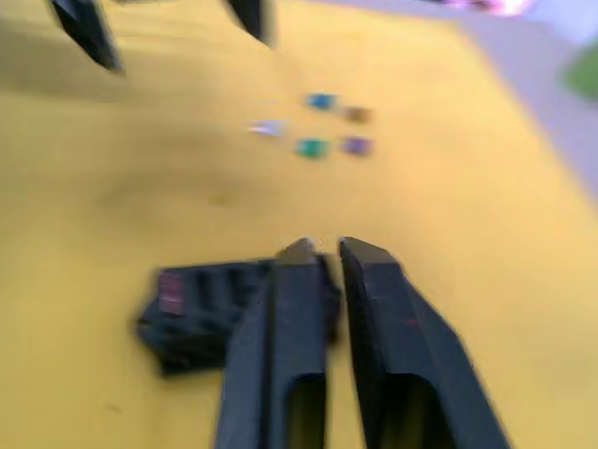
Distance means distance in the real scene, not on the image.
The direct distance between the spot at (305, 159) and the spot at (278, 119) works out to 4.3cm.
The z-distance from the camera to the spot at (302, 313) is 6.9cm.
Relative to the camera, the spot at (387, 325) sits at a depth of 6.8cm.
In the real scene, the spot at (263, 134) and the spot at (387, 325) are separated by 23.9cm, point to point.
The spot at (373, 298) appears at a camera distance of 7.3cm.
In this photo, of the spot at (205, 278) and the spot at (263, 134), the more distant one is the spot at (263, 134).
The photo places the spot at (305, 159) at a depth of 28.4cm.
